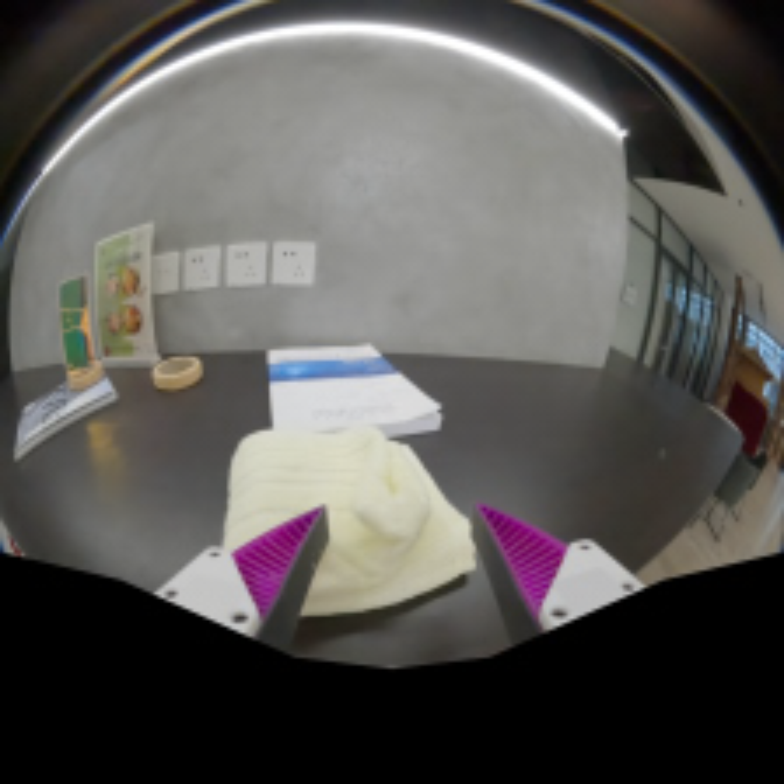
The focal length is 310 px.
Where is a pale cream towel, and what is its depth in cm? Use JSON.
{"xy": [393, 533], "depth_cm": 17.9}
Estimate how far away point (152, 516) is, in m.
0.20
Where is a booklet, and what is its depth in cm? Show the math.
Location: (323, 390)
Endpoints: (271, 392), (421, 392)
Apparent size = 421 - 271 = 150 px
Real size ≈ 22.1 cm
Distance = focal length * real size / apparent size = 310 * 22.1 / 150 = 45.7 cm
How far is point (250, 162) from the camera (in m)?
0.43
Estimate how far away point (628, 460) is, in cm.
35.6
